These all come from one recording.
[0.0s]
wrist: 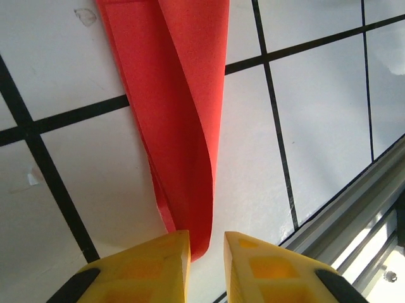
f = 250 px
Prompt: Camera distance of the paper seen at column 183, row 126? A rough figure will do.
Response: approximately 9 cm

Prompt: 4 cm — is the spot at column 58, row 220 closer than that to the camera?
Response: no

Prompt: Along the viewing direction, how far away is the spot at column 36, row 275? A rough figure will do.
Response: approximately 7 cm

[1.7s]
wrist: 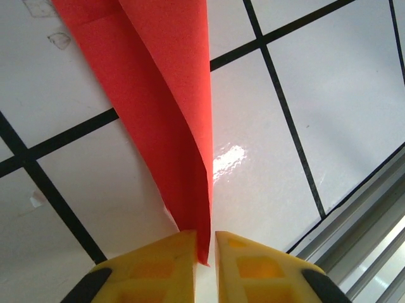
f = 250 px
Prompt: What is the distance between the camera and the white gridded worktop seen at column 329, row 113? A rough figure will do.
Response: approximately 13 cm

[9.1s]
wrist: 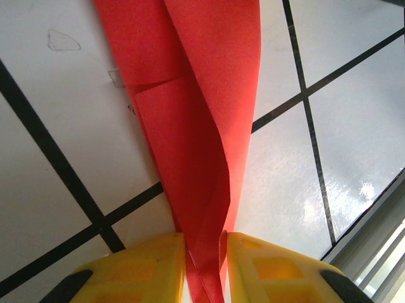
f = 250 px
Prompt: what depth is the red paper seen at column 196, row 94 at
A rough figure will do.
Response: approximately 8 cm

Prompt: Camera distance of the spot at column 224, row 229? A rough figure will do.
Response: approximately 10 cm

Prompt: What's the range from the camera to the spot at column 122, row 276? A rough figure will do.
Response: approximately 7 cm

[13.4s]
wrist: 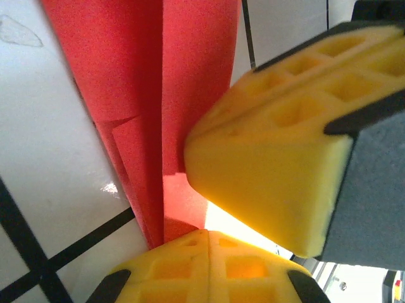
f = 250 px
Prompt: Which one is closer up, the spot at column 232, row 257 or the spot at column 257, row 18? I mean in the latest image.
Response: the spot at column 232, row 257

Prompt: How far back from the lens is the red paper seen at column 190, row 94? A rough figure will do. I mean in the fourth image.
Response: approximately 7 cm

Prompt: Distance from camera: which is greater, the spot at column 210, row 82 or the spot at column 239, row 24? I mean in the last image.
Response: the spot at column 239, row 24

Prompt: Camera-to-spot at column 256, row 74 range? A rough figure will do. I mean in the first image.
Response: approximately 12 cm

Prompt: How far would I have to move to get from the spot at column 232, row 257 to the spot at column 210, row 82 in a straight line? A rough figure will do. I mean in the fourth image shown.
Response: approximately 5 cm

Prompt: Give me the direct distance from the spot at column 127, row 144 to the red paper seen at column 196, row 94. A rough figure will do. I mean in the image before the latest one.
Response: approximately 3 cm

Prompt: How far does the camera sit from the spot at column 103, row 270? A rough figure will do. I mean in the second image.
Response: approximately 6 cm

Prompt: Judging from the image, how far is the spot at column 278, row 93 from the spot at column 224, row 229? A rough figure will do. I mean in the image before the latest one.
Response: approximately 6 cm

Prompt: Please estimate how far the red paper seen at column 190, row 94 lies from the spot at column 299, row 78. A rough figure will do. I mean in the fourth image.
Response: approximately 3 cm

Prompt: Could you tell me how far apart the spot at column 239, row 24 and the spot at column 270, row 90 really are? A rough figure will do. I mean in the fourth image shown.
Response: approximately 5 cm

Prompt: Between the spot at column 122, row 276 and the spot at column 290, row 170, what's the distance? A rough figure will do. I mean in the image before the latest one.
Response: approximately 9 cm

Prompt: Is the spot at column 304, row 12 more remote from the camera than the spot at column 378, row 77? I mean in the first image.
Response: no

